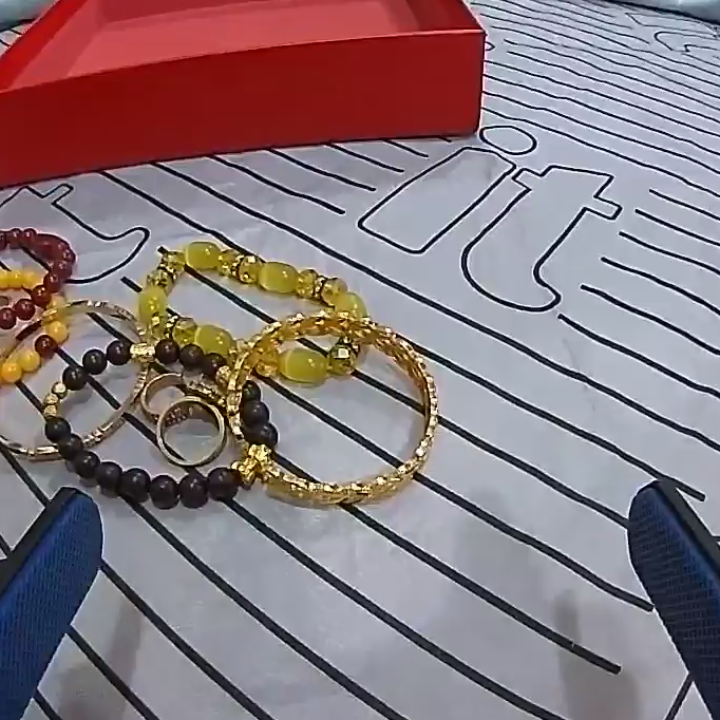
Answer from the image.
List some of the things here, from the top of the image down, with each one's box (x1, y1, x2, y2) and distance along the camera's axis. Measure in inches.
1. gold bangle: [136, 240, 367, 384]; 7.5 in
2. gold bangle: [222, 312, 438, 507]; 6.6 in
3. black bead bracelet: [45, 338, 278, 510]; 6.4 in

